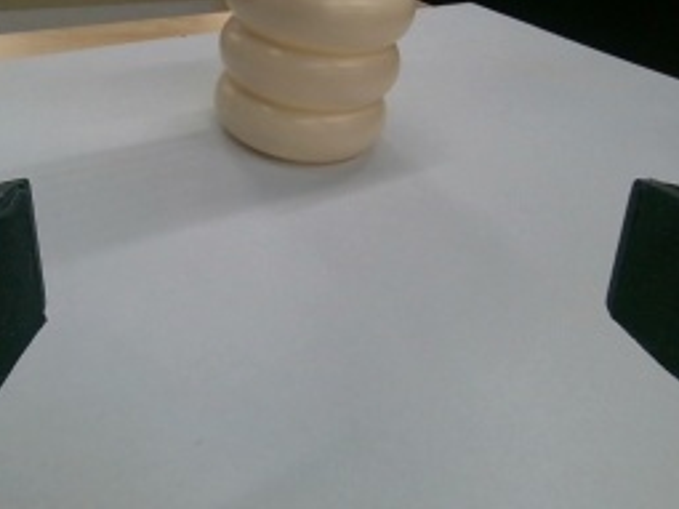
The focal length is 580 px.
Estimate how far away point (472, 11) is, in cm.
64.4
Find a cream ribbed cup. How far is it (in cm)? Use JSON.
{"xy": [315, 25], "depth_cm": 27.8}
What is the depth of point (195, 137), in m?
0.34
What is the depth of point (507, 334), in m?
0.24
